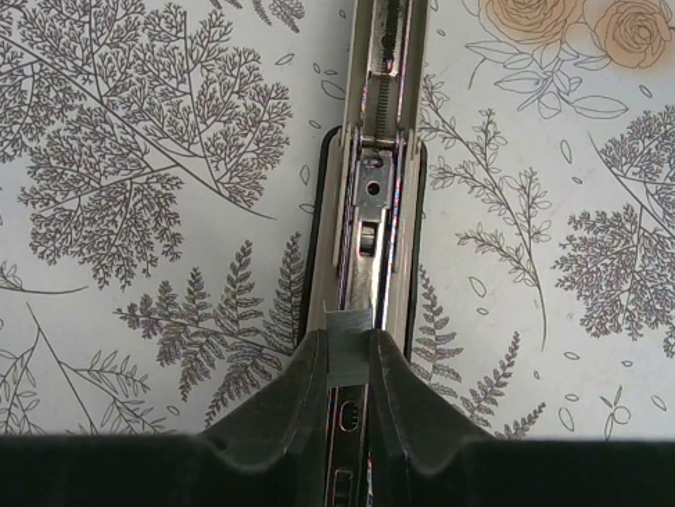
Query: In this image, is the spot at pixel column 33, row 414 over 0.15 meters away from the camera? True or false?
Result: True
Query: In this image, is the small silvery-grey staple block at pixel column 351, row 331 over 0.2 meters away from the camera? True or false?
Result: False
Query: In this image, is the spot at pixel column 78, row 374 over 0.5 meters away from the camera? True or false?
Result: False
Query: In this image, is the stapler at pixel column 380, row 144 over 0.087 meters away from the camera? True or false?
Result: True
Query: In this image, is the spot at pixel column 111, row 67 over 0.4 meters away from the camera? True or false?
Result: False
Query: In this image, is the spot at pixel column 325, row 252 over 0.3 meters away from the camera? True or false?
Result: False
